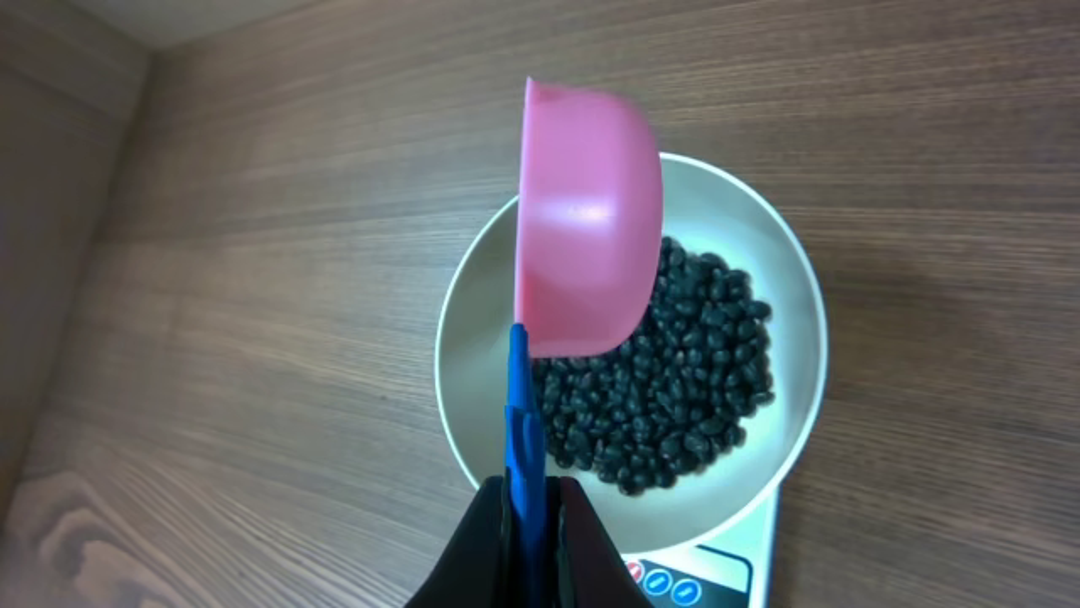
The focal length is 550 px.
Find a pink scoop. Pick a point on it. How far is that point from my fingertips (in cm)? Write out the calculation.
Where the fingertips would meet: pixel (533, 504), depth ≈ 9.5 cm
Pink scoop: pixel (591, 203), depth ≈ 11.9 cm
Forward = object depth − fingertip depth = 11.9 − 9.5 = 2.4 cm
Right of the fingertips ≈ 1.3 cm
Down from the fingertips ≈ -5.6 cm
Straight-line distance = √(forward² + right² + down²) = √(2.4² + 1.3² + (-5.6)²) = 6.2 cm
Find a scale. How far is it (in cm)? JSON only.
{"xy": [711, 575], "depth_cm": 25.8}
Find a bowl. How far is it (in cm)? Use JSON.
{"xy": [721, 220], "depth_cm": 24.3}
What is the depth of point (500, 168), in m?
0.406
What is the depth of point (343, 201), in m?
0.484
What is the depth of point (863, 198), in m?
0.283
